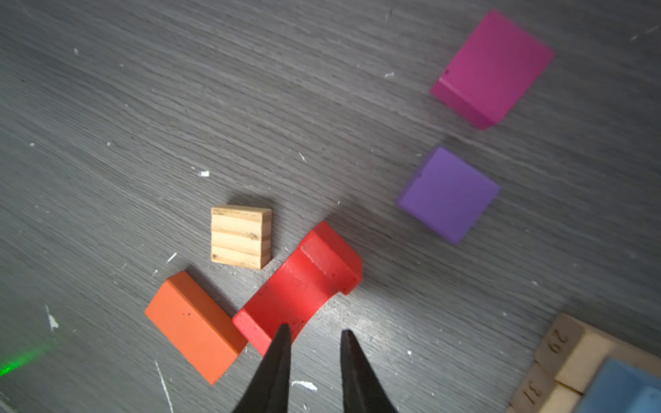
Seen from the camera, does reaching the tan cube @ x=239, y=224 from its right put the hand between the purple block @ x=501, y=59 and the tan cube @ x=239, y=224?
Answer: yes
If we keep only the pixel columns to the right of the tan cube @ x=239, y=224's center, is the purple block @ x=501, y=59's center kept?
Answer: yes
